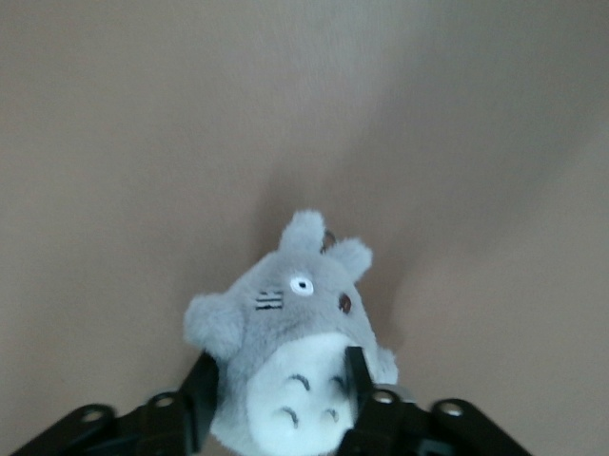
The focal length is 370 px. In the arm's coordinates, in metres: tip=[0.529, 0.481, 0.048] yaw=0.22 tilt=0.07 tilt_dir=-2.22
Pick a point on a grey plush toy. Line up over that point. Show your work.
Grey plush toy: pixel (290, 367)
Where the gripper would land: (282, 363)
Gap right in the image ≈ 0.007 m
Gap up in the image ≈ 0.016 m
Image right, in the arm's axes = (cos(yaw), sin(yaw)) = (cos(0.22), sin(0.22)) = (0.976, 0.218)
Image up, in the arm's axes = (-sin(yaw), cos(yaw)) = (-0.218, 0.976)
Move = gap right × image right + gap up × image up = 0.007 × (0.976, 0.218) + 0.016 × (-0.218, 0.976) = (0.003, 0.017) m
Goal = tip + move = (0.529, 0.481) + (0.003, 0.017) = (0.532, 0.498) m
Distance to move = √(0.003² + 0.017²) = 0.017 m
Lined up already (within 0.02 m)? 0.017 < 0.02, so yes
